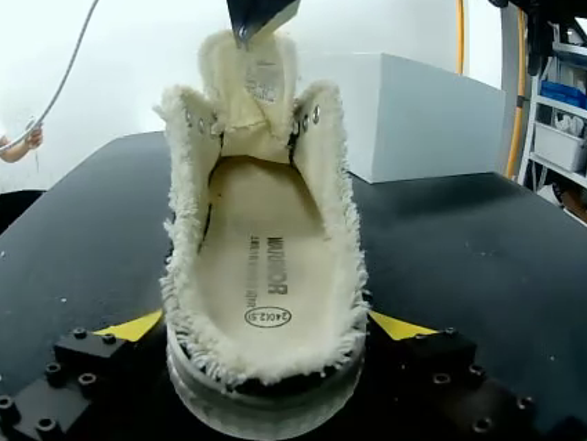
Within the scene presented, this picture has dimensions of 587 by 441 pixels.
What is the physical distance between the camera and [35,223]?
0.20m

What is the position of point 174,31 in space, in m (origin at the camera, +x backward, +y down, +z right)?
(-1.052, -0.882, -0.532)

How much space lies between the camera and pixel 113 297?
5.21 inches

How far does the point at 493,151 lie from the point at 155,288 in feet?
1.64

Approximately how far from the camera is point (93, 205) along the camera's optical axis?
23.6 centimetres

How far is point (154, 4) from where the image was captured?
957mm

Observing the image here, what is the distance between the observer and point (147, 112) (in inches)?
48.28

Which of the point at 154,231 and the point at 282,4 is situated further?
the point at 154,231

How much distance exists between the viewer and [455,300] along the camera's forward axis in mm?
144

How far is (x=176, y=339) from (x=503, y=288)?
0.19 meters

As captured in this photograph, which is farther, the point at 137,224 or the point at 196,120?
the point at 137,224

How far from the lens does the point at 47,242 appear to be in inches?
6.71

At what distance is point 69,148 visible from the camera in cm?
115.7

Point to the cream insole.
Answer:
[268,266]

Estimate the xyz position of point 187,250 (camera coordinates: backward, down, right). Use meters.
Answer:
(-0.092, 0.010, -0.035)

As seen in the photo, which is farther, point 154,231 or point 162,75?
point 162,75

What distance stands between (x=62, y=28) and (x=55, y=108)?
1.416ft

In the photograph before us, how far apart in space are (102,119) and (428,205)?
4.864 ft

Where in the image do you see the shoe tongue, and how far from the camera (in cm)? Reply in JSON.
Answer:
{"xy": [253, 72], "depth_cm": 14.5}
